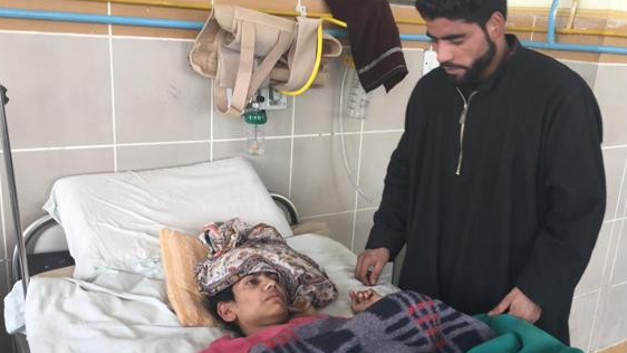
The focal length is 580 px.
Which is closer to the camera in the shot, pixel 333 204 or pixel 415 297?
pixel 415 297

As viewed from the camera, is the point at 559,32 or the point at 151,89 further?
the point at 559,32

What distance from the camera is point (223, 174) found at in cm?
206

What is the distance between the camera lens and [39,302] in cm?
148

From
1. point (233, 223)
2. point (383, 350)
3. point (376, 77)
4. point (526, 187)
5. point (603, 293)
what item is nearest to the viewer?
point (383, 350)

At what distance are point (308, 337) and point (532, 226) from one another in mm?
636

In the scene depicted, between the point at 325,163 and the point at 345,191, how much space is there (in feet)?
0.55

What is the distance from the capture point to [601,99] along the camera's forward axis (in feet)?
7.41

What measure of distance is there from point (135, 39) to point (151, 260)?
0.72 meters

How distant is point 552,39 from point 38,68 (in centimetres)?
191

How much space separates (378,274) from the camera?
172 centimetres

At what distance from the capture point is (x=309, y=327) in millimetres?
1261

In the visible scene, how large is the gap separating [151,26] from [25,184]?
0.64 meters

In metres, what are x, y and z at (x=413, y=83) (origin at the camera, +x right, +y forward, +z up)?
(0.43, 2.48, 0.40)

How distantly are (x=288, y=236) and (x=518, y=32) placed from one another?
4.45ft

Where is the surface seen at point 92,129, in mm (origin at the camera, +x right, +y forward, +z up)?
(-724, 1910, 155)

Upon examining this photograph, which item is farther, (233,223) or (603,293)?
(603,293)

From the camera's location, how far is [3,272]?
1875 millimetres

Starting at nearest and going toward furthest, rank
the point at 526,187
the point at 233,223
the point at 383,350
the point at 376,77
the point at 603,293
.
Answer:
the point at 383,350 → the point at 526,187 → the point at 233,223 → the point at 376,77 → the point at 603,293

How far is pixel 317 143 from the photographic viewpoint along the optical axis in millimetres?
2346

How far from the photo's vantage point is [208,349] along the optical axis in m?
1.30

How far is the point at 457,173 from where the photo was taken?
1.50 metres

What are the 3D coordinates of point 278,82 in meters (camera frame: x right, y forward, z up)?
(-0.12, 2.02, 0.33)
